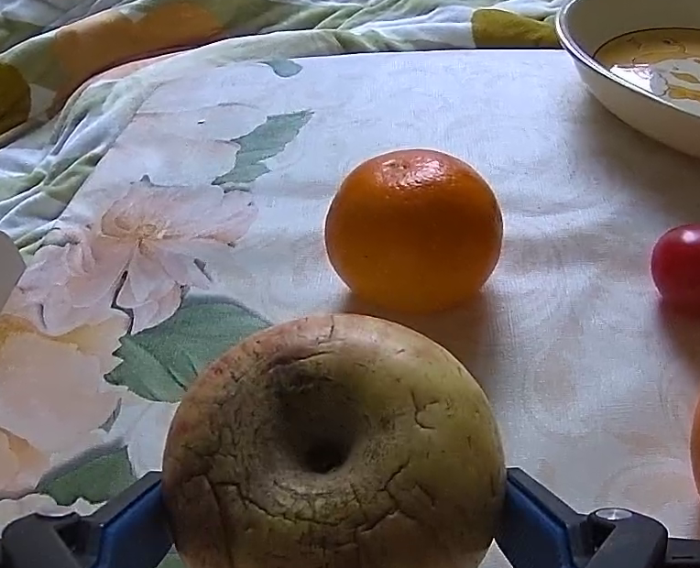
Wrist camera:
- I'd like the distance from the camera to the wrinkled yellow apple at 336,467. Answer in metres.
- That's 0.121 metres.
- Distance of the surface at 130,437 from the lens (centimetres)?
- It's 20.2 centimetres away.
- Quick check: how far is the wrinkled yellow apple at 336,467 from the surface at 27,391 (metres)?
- 0.149 metres or so.
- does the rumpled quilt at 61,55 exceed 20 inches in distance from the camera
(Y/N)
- Y
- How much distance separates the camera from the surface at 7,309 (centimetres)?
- The depth is 24.6 centimetres.
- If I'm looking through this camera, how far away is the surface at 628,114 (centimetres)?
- Estimated at 27.3 centimetres.
